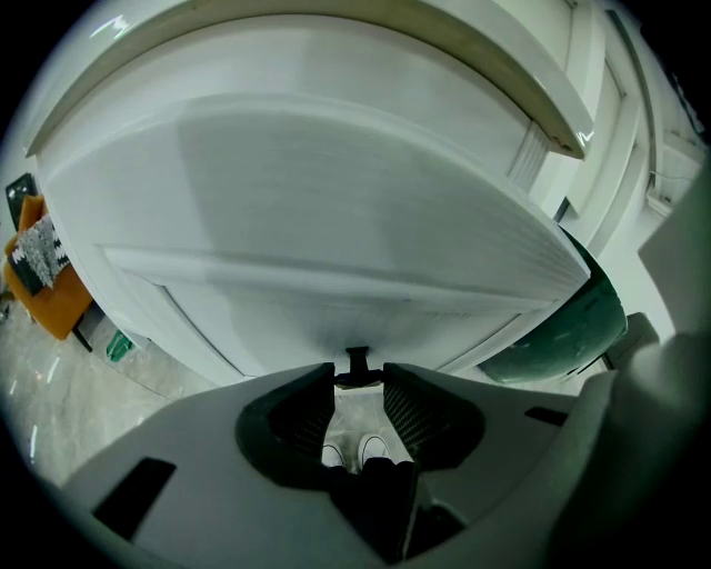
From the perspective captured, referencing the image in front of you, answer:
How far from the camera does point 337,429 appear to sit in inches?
14.98

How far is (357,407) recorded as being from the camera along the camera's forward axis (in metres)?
0.416

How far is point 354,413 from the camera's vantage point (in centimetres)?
40.7

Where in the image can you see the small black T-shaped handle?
(356, 357)

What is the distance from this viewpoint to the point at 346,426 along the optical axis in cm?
38.8

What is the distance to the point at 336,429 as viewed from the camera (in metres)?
0.380
